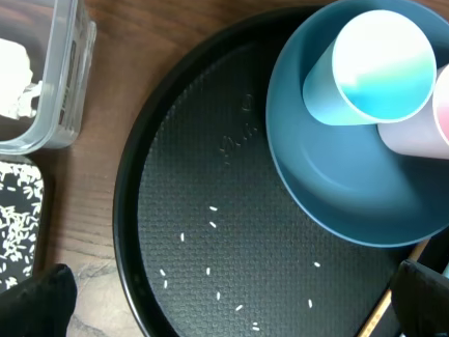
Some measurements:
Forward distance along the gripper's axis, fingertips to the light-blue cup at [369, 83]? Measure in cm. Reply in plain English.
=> Along where the gripper points, the separation between its tips and the light-blue cup at [369, 83] is 19.3 centimetres.
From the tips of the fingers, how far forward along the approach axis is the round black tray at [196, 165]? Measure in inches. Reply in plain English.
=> The forward offset of the round black tray at [196, 165] from the gripper's fingertips along the gripper's pointing direction is 7.2 inches.
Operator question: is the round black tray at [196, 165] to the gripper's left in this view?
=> yep
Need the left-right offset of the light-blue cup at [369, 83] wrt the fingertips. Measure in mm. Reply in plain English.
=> To be in line with the light-blue cup at [369, 83], the fingertips should slide 106 millimetres right.
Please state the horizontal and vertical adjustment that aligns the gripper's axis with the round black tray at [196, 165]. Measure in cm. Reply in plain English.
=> Aligning the claw with the round black tray at [196, 165] in the gripper's own frame takes 3.2 centimetres left and 5.6 centimetres down.
